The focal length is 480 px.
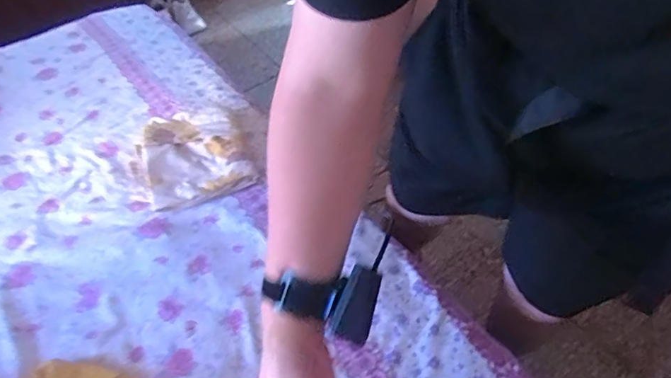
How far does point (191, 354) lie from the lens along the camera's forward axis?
69.3cm

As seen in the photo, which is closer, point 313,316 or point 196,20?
point 313,316

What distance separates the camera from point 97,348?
2.286 feet

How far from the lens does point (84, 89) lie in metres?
1.142

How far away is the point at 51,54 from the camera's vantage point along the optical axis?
1288 mm

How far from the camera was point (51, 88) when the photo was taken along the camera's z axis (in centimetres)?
115.6

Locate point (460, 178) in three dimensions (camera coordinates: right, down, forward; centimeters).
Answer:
(18.0, -1.5, 69.1)

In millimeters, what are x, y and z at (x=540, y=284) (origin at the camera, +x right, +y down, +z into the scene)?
(302, 141, 712)

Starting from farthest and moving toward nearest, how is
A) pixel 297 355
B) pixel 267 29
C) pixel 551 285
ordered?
pixel 267 29, pixel 551 285, pixel 297 355

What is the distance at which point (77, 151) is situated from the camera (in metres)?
0.989

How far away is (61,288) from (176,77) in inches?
23.03

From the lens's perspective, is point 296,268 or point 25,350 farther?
point 25,350

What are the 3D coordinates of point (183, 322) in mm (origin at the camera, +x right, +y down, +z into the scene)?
(-232, 203, 730)

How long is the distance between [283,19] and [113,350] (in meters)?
2.231

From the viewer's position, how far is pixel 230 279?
0.778 meters

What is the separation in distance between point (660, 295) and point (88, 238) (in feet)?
2.799

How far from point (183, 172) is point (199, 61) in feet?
1.563

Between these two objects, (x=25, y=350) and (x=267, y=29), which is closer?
(x=25, y=350)

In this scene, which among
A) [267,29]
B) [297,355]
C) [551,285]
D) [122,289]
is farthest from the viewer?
[267,29]

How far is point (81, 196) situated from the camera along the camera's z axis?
918 millimetres

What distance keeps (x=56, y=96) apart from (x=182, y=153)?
45.2cm

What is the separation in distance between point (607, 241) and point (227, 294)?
21.13 inches

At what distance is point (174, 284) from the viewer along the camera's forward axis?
2.508 ft
